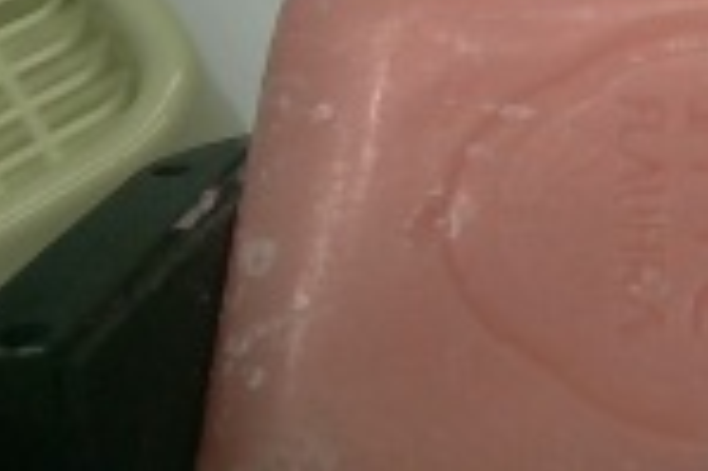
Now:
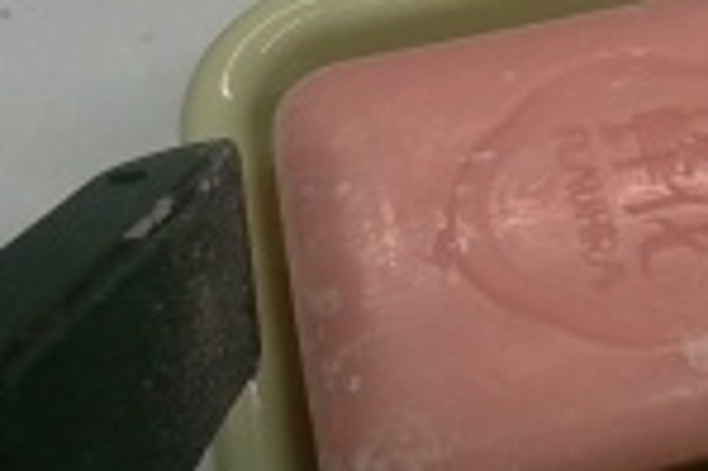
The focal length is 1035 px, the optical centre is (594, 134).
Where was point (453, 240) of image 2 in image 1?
moved
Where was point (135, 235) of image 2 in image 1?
on the gripper
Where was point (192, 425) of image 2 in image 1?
on the gripper
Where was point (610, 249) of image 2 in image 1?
moved
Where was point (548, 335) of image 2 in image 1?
moved
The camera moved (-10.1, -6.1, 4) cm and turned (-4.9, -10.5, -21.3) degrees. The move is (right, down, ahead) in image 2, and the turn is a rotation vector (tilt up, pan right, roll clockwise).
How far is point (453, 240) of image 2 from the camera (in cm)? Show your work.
In image 1: it moved, so can't triangulate
Estimated depth ≈ 10.8 cm
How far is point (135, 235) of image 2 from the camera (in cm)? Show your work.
In image 1: it moves with the camera, so can't triangulate
Estimated depth ≈ 7.6 cm
